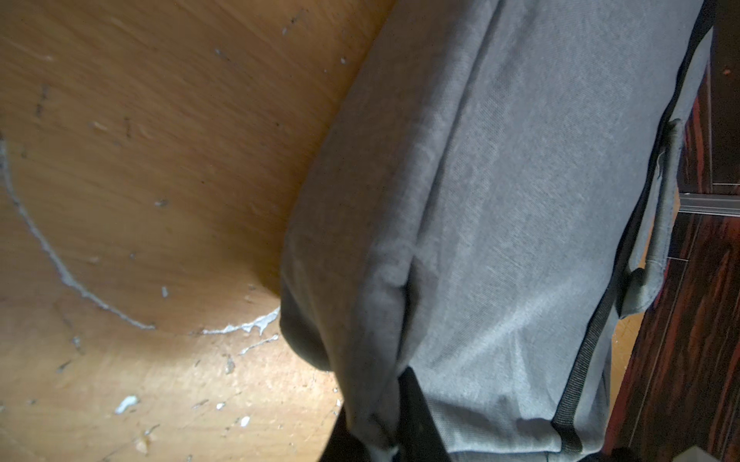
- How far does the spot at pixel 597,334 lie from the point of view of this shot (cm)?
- 20.0 centimeters or so.
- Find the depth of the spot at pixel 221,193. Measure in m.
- I'd estimate 0.101 meters.
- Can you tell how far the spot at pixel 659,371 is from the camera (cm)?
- Roughly 56.5 centimeters.
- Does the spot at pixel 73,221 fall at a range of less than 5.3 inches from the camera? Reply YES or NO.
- YES.
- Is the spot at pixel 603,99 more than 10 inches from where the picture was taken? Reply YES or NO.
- NO.
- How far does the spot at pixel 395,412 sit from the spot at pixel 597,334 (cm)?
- Close to 21.5 centimeters.
